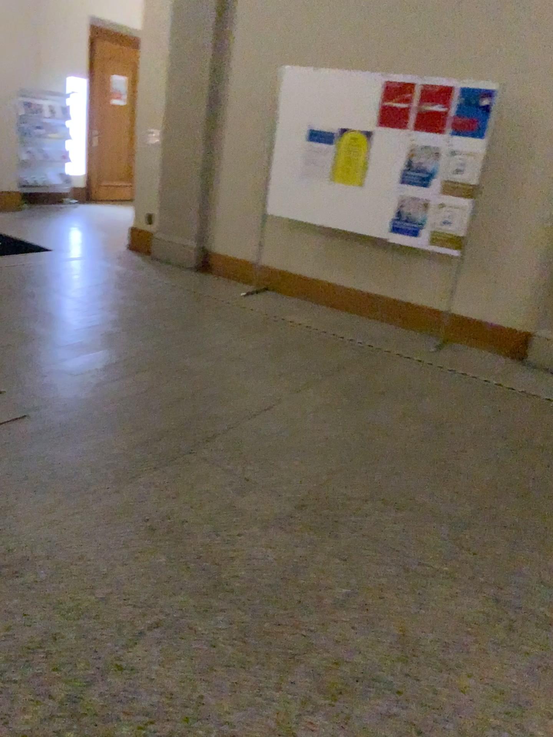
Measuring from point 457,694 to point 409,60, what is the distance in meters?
4.52

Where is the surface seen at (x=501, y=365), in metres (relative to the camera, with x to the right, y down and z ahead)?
(1.73, 0.04, 4.67)

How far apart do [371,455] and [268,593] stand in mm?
1196

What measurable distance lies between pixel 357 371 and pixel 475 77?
240 centimetres

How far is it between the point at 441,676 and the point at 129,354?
2.75 meters

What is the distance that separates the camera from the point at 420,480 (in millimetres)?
2867

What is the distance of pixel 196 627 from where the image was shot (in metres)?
1.83

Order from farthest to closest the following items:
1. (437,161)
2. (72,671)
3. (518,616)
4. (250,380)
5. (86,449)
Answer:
1. (437,161)
2. (250,380)
3. (86,449)
4. (518,616)
5. (72,671)

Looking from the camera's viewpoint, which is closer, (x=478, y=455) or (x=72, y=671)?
(x=72, y=671)

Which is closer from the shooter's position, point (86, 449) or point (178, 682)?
point (178, 682)

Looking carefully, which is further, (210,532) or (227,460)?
(227,460)

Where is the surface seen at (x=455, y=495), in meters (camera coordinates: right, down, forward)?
(0.82, 0.61, 2.78)

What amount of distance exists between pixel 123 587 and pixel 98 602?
0.10m

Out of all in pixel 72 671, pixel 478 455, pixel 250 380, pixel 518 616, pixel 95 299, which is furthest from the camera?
pixel 95 299

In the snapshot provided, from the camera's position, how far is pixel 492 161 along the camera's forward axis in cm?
464

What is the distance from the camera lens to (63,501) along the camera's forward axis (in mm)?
2348

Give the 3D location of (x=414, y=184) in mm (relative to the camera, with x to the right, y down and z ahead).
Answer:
(1073, -1357, 4695)

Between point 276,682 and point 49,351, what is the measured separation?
2.69m

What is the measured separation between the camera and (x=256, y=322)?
498 centimetres

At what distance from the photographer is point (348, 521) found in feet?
8.11

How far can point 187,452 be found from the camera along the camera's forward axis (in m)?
2.83

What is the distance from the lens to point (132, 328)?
442 cm

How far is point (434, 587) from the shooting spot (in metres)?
2.15
